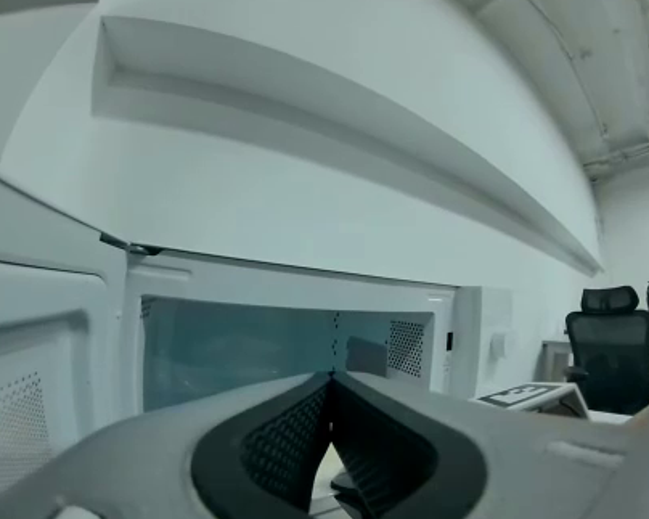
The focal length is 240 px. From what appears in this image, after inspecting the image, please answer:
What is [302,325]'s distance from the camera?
1.482 ft

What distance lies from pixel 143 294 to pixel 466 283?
96.6 cm

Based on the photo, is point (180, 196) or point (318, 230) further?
point (318, 230)

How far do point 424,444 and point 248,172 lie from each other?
0.572 metres

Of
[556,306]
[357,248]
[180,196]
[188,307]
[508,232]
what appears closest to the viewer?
[188,307]

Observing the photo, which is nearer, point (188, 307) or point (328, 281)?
point (328, 281)

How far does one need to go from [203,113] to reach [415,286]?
590mm

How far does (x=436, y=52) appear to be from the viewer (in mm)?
697

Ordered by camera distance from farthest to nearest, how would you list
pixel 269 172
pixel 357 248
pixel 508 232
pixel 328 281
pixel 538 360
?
pixel 538 360 → pixel 508 232 → pixel 357 248 → pixel 269 172 → pixel 328 281

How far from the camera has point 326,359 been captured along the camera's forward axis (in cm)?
45.9

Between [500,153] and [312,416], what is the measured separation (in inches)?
43.23

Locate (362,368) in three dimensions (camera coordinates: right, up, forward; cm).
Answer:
(6.0, -17.7, 36.8)

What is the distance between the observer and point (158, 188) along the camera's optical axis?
44.1 centimetres

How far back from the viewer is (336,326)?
18.17 inches

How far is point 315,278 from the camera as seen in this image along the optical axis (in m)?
0.196

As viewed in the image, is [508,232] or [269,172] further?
[508,232]

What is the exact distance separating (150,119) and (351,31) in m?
0.561

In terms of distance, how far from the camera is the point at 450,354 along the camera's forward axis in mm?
266

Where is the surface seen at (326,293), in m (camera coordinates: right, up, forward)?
(0.002, -0.028, 0.200)

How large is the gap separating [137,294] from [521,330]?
1508 millimetres

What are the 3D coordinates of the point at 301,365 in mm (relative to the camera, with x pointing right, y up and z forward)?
(-46, -204, 444)

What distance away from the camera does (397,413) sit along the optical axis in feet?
0.231

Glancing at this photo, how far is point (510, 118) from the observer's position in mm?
929
